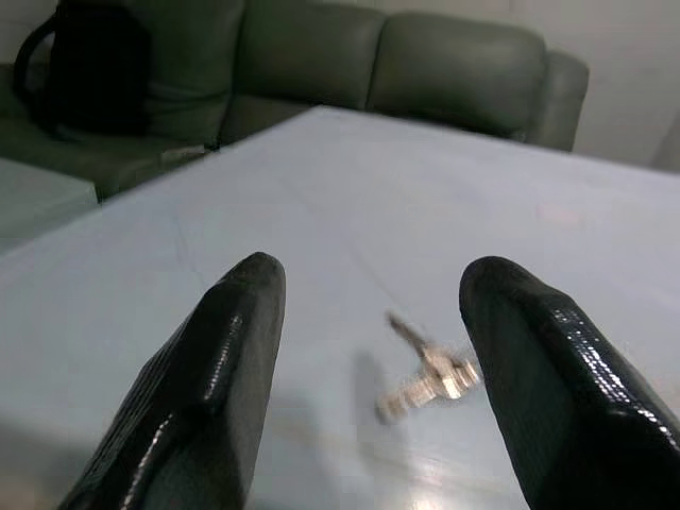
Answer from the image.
How far away does the keys located at (430, 372) sit from the point where this was shot in inches?
8.5 inches
Checking: how far is pixel (205, 302) from my camera right now in inches?
2.9 inches
Pixel (326, 214): less than 30 inches from camera?
yes
